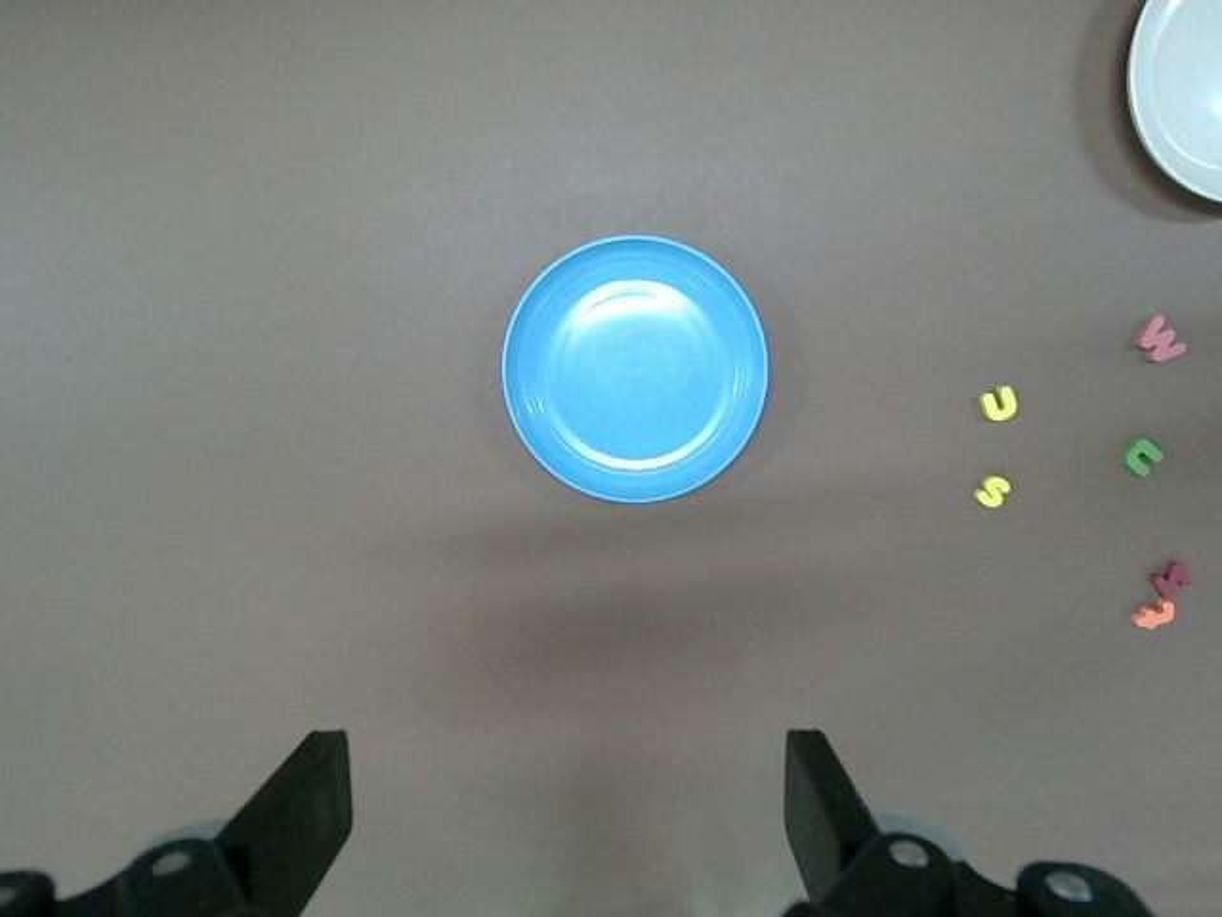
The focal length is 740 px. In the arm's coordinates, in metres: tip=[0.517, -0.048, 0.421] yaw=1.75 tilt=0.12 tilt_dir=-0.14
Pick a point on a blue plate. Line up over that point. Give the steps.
Blue plate: at (634, 367)
Where the gripper would land: (623, 439)
Offset right in the image ≈ 0.010 m
Offset up in the image ≈ 0.055 m
Image right, in the arm's axes = (cos(yaw), sin(yaw)) = (cos(1.75), sin(1.75)) = (-0.178, 0.984)
Image up, in the arm's axes = (-sin(yaw), cos(yaw)) = (-0.984, -0.178)
Move = offset right * image right + offset up * image up = 0.010 * (-0.178, 0.984) + 0.055 * (-0.984, -0.178) = (-0.056, 0.000) m
Target = tip + move = (0.517, -0.048) + (-0.056, 0.000) = (0.461, -0.048) m
Distance to move = sqrt((-0.056)^2 + 0.000^2) = 0.056 m
Lined up before the move (within 0.02 m)? 0.056 >= 0.02, so no
